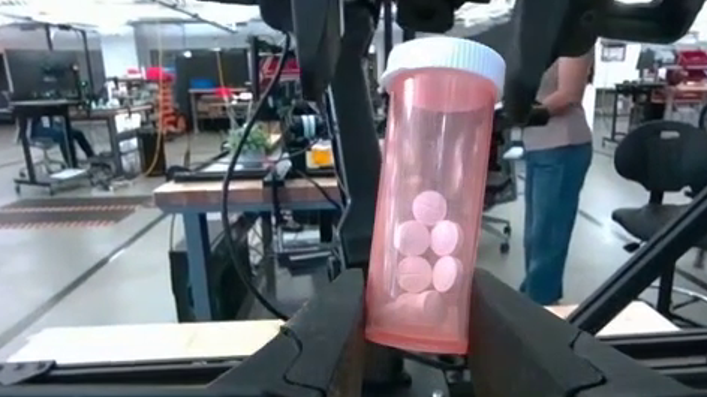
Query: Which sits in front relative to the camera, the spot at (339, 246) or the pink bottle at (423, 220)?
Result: The pink bottle at (423, 220)
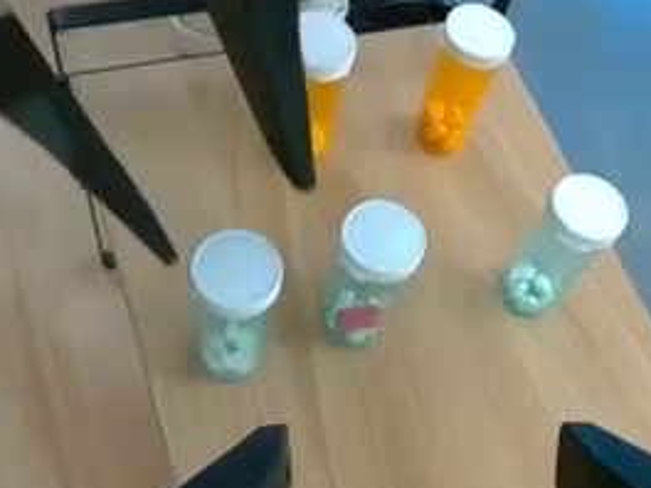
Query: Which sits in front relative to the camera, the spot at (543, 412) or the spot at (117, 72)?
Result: The spot at (543, 412)
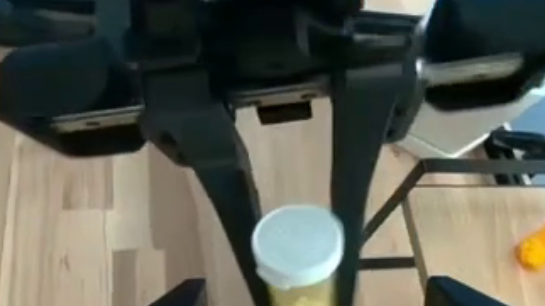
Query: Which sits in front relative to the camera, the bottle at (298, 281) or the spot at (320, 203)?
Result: The bottle at (298, 281)
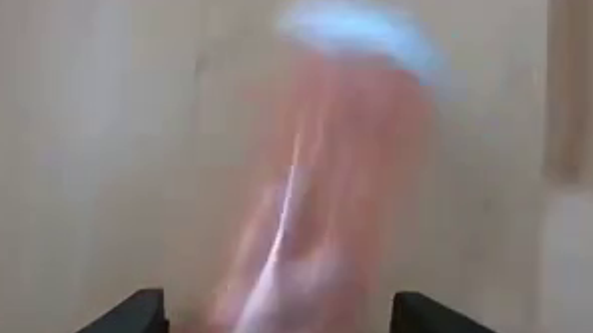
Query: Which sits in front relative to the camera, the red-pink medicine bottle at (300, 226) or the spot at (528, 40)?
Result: The red-pink medicine bottle at (300, 226)
